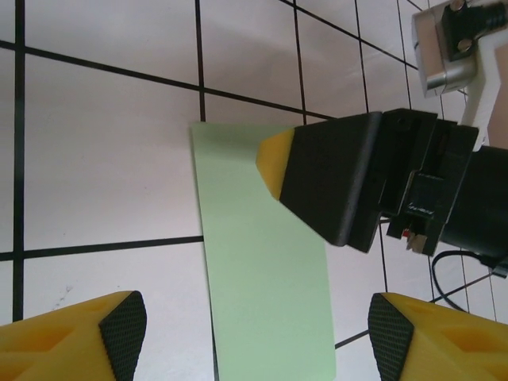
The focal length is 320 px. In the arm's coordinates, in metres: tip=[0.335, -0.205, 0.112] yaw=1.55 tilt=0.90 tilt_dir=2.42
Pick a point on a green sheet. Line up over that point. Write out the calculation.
Green sheet: pixel (265, 258)
Where the gripper would land: (139, 280)
Offset right in the picture ≈ 0.090 m
Offset up in the picture ≈ 0.011 m
Picture right, in the arm's axes = (cos(yaw), sin(yaw)) = (cos(1.55), sin(1.55)) = (0.021, 1.000)
Picture up, in the arm's axes = (-sin(yaw), cos(yaw)) = (-1.000, 0.021)
Move = offset right × picture right + offset up × picture up = 0.090 × (0.021, 1.000) + 0.011 × (-1.000, 0.021) = (-0.009, 0.090) m
Target = tip + move = (0.335, -0.205) + (-0.009, 0.090) = (0.326, -0.115) m
Distance to move = √((-0.009)² + 0.090²) = 0.090 m
Lined up before the move (within 0.02 m)? 0.090 ≥ 0.02, so no
